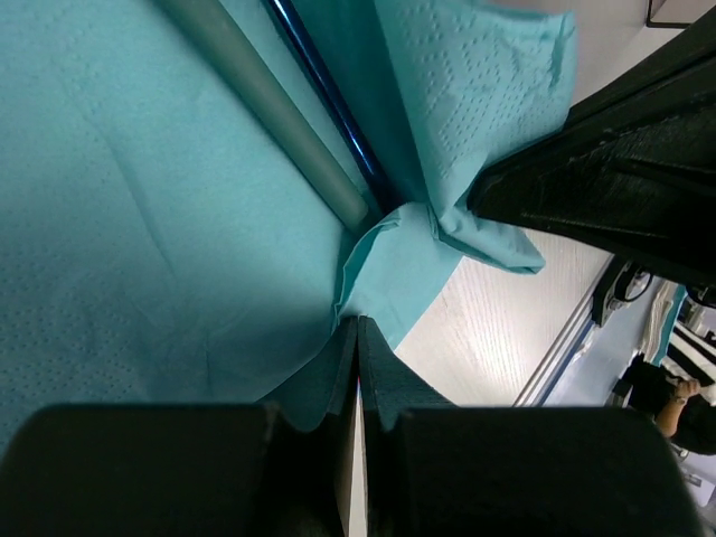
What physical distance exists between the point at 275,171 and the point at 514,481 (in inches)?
3.65

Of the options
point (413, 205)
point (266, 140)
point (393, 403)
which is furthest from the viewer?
point (413, 205)

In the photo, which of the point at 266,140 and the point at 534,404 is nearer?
the point at 266,140

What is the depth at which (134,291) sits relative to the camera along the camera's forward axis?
97 millimetres

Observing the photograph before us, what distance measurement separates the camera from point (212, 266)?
0.353ft

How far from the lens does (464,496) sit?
1.26 inches

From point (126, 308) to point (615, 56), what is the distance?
271 millimetres

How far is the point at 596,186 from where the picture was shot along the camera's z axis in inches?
4.50

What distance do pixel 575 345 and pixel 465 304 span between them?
0.274m

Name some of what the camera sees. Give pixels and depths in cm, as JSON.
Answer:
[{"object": "utensils", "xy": [280, 123], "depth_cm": 10.1}]

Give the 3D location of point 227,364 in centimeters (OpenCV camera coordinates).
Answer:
(-3.2, 2.4, 12.5)

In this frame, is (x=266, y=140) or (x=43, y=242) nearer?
(x=43, y=242)

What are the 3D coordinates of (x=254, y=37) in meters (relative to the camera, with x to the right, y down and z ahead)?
(-0.019, -0.051, 0.095)

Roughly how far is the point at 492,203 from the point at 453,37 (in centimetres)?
5.0

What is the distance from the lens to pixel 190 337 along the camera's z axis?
112 millimetres

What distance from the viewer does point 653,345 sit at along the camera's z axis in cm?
80.0

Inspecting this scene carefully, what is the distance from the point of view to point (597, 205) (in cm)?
11.7

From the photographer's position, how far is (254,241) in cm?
11.4
